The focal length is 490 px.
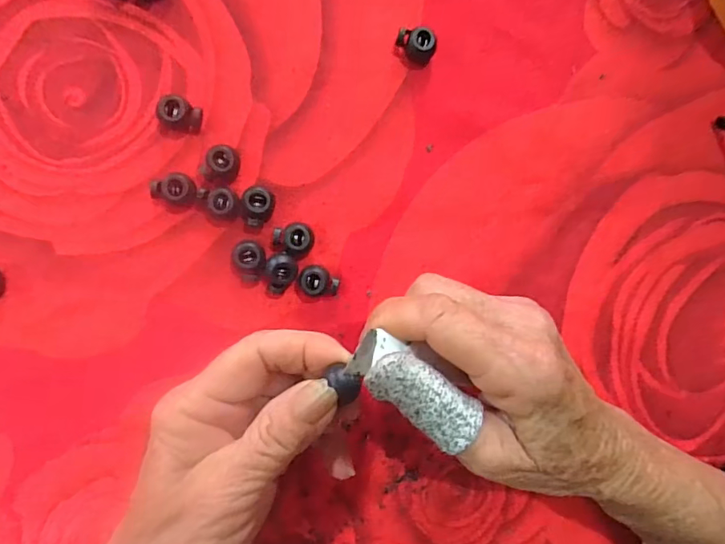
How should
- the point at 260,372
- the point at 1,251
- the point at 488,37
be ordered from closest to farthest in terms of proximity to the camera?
1. the point at 260,372
2. the point at 1,251
3. the point at 488,37

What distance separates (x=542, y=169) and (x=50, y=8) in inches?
9.65

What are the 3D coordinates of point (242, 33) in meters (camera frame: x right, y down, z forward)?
(-0.057, -0.114, 0.232)

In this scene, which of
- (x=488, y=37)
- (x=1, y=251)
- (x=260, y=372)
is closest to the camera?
(x=260, y=372)

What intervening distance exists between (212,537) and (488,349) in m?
0.12

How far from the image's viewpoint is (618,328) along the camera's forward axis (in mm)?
258

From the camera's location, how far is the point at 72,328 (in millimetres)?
227

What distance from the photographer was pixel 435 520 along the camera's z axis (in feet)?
0.80

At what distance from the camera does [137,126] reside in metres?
0.23

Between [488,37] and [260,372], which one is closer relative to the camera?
[260,372]

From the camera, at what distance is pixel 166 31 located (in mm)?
228

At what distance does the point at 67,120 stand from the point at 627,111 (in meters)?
0.28

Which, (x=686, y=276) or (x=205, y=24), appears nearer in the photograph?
(x=205, y=24)

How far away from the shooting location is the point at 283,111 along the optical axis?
236mm

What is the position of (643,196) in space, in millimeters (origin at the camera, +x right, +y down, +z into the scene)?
(149, -40, 257)

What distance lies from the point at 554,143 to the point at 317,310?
0.489ft

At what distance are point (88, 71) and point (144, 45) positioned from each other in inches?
1.10

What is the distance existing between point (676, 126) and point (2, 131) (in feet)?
1.09

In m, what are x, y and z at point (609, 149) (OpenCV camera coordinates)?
(0.130, -0.064, 0.255)

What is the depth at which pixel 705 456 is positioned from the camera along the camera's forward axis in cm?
26.3

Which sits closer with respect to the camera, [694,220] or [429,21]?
[429,21]

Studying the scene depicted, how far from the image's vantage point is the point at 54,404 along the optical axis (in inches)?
8.96

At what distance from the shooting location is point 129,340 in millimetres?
232
